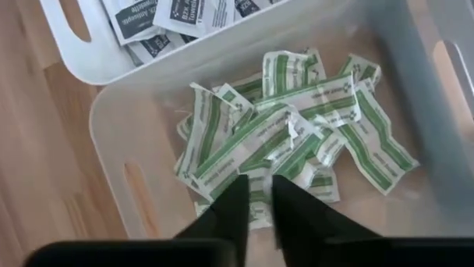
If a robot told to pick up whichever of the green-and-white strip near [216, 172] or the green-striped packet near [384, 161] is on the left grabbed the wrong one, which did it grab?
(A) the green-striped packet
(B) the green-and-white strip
(A) the green-striped packet
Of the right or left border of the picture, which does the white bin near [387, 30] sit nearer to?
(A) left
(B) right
(B) right
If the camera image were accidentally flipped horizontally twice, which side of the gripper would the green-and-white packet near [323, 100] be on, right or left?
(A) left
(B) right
(B) right
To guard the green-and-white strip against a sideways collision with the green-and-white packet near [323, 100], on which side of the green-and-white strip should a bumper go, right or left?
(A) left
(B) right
(B) right
